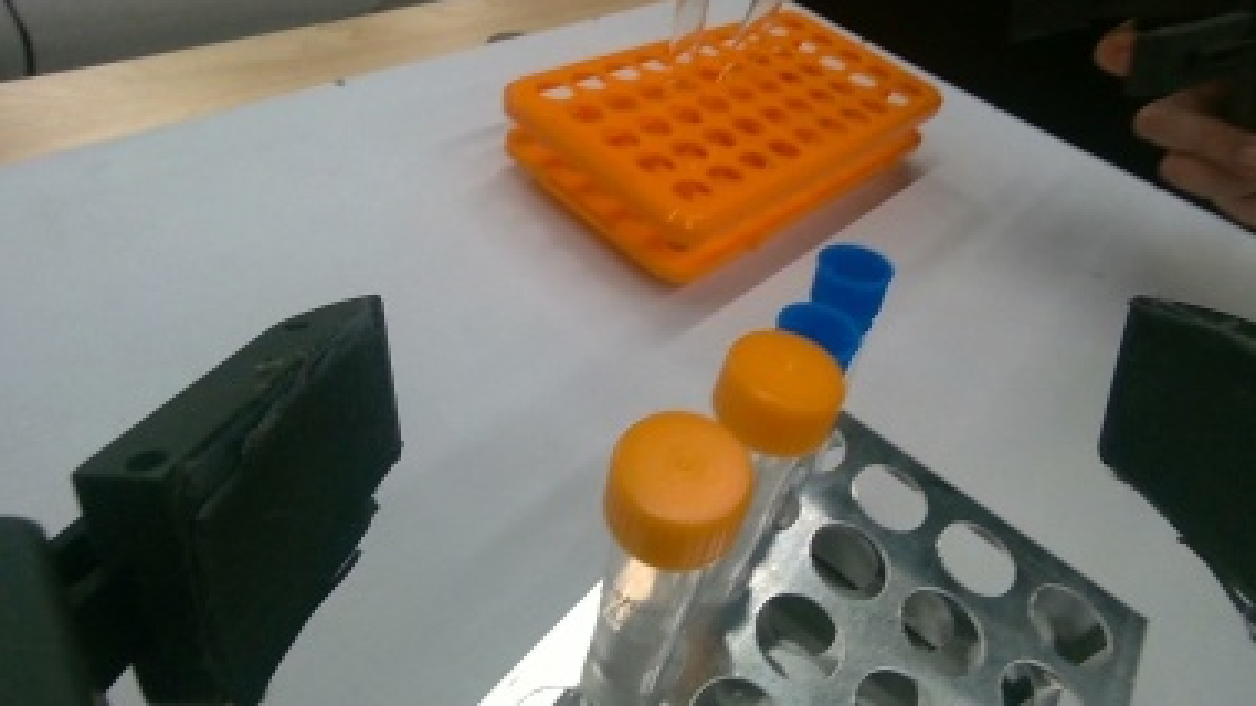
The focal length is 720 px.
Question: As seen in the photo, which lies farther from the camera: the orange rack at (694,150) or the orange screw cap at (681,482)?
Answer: The orange rack is deeper.

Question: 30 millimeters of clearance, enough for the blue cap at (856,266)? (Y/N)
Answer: Y.

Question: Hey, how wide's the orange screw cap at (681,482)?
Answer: That'd be about 1.9 centimeters.

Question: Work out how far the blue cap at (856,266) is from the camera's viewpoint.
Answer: It's about 15.4 centimeters away.

